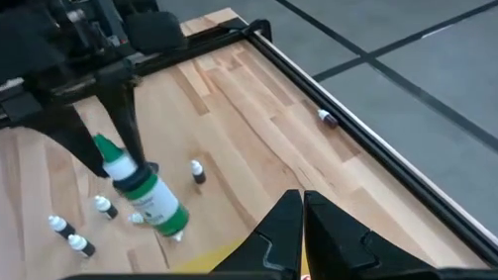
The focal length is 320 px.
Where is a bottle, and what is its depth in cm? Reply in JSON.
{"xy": [138, 183], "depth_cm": 27.6}
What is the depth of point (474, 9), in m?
2.520
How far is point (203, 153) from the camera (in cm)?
57.2
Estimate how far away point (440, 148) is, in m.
1.638
